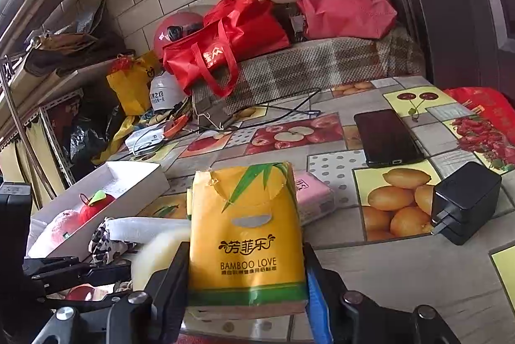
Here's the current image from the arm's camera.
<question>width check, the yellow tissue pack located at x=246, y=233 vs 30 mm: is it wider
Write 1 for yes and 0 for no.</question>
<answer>1</answer>
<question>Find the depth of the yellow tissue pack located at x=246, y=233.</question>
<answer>10.8 cm</answer>
